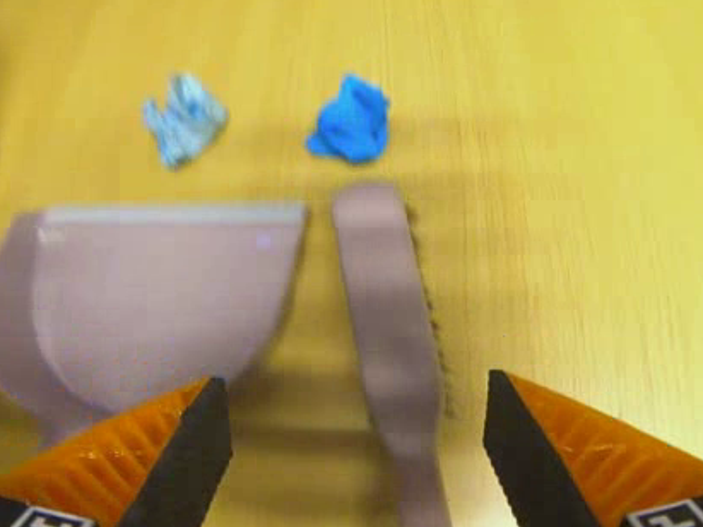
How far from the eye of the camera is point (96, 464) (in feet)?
0.362

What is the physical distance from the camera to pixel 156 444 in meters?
0.124

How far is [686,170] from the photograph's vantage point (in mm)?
287

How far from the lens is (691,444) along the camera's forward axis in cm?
23.6

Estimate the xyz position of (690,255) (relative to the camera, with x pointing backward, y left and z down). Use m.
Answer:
(-0.270, -0.186, -0.001)

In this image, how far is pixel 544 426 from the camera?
0.124m

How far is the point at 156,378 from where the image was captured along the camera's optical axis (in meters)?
0.289

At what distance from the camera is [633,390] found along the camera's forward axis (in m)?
0.252

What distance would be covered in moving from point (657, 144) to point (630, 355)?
143 mm

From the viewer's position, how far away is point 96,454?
0.114 meters

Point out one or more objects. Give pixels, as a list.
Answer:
- darker blue wad (351, 118)
- lilac small broom (394, 348)
- light blue crumpled scrap (183, 120)
- pale lilac dustpan (144, 290)

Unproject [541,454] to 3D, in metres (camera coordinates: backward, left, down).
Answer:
(-0.115, -0.043, 0.049)
